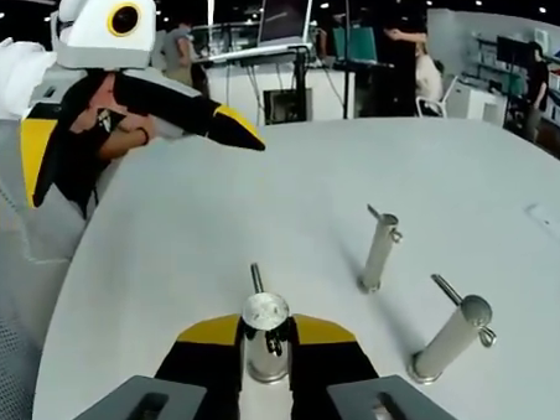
**Which is farther out, the surface at (x=366, y=34) or the surface at (x=145, y=161)?**
The surface at (x=366, y=34) is further away.

**How much distance separates the camera from the surface at (x=244, y=25)?**
About 13 ft.

**Estimate how far the surface at (x=180, y=260) lies from the surface at (x=234, y=17) in the physical scene.**
It's about 17 ft.

**Measure how far the surface at (x=244, y=25) and the surface at (x=247, y=373) are from each other.**
Just about 17 ft.

**How far back from the lens is the surface at (x=341, y=48)?**
Approximately 5 ft.

**In this picture, how far from the camera is the surface at (x=234, y=17)?**
13 ft from the camera.

